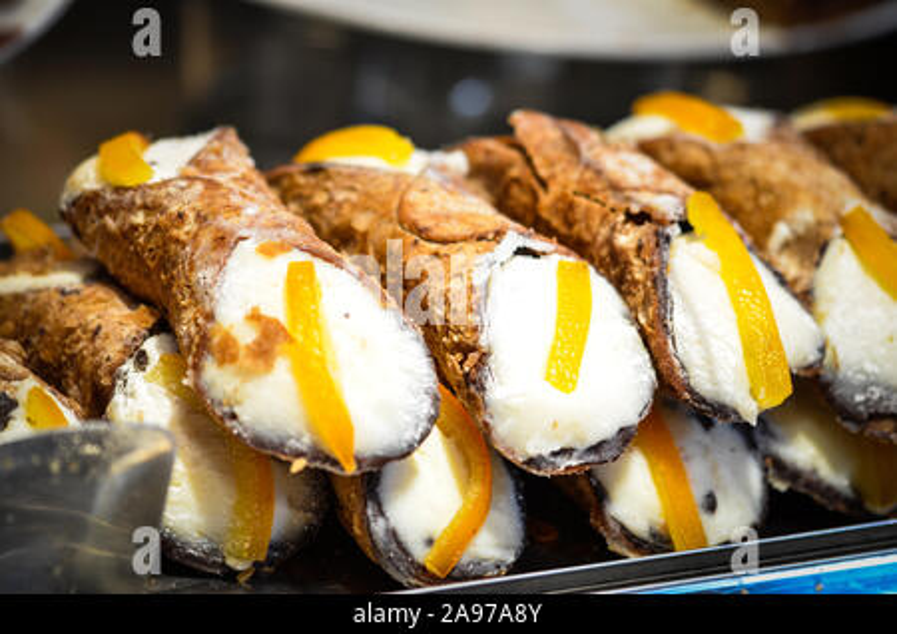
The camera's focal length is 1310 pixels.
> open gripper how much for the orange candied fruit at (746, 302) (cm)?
0.9 centimeters.
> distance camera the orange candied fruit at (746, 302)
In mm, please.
311 millimeters.
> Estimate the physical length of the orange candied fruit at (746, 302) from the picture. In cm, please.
5.3 centimeters.
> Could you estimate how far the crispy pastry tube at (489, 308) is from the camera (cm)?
30.0 centimeters.
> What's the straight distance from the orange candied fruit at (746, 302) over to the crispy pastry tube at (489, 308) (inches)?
2.5 inches.
